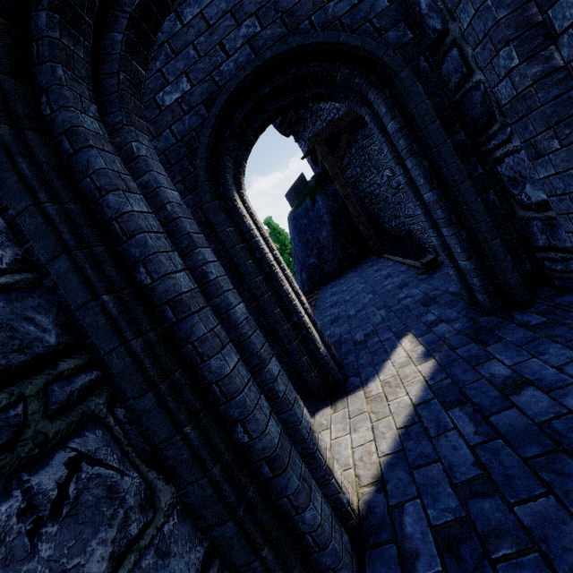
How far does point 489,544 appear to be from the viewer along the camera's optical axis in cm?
124

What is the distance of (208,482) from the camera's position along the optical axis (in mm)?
1114

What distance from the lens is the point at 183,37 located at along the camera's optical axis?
302 centimetres

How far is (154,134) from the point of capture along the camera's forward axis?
10.6ft

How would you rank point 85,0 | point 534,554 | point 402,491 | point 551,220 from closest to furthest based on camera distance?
point 534,554, point 85,0, point 402,491, point 551,220

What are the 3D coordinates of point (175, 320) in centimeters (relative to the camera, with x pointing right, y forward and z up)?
(-48, 125, -15)

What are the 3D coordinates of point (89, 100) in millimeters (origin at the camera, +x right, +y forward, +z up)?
(-904, 1312, 850)

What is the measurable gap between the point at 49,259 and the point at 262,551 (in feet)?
4.61

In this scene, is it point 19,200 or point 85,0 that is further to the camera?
point 85,0

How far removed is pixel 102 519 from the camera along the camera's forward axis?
1129 millimetres

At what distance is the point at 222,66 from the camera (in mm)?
3004

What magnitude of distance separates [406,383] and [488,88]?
2.55m

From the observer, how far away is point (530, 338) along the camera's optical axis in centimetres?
229

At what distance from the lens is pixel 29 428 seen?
1067mm

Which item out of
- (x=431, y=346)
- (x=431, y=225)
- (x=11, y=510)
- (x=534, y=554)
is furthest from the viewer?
(x=431, y=225)

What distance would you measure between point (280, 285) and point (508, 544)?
8.20 ft

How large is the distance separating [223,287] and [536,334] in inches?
97.9

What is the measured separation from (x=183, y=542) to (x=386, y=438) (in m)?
1.45

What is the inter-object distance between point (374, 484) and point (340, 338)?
116 inches

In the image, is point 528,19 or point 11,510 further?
point 528,19

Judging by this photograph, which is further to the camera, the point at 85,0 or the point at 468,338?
the point at 468,338

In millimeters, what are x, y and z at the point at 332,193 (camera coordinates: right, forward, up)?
(1959, 12172, 3937)

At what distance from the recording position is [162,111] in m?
3.17
